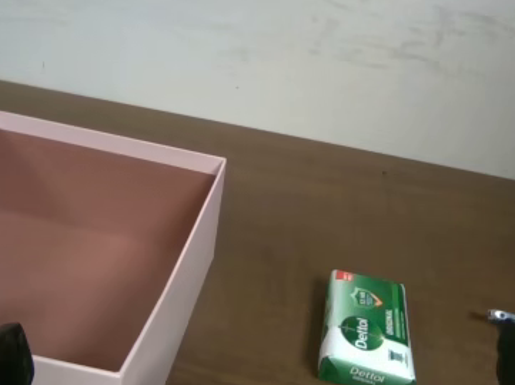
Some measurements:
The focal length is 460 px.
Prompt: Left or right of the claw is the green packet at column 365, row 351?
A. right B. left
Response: A. right

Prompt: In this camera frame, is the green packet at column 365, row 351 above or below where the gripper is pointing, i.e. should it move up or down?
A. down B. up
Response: A. down

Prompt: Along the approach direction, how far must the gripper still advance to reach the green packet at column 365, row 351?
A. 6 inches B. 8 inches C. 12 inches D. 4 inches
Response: A. 6 inches

